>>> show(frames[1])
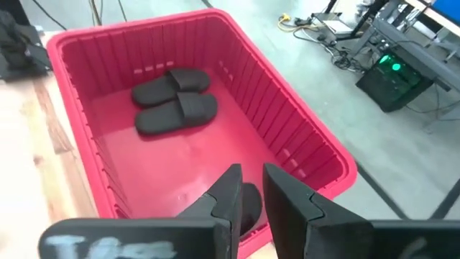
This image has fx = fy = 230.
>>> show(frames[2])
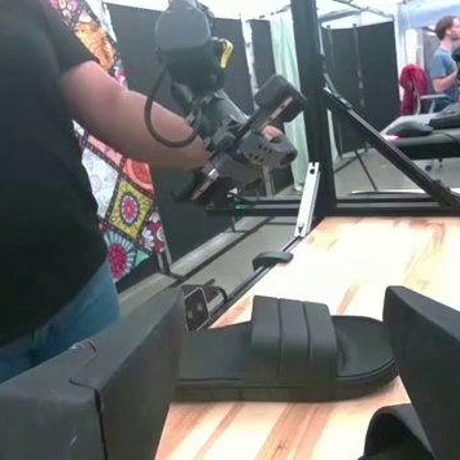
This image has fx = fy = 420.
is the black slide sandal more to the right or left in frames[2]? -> right
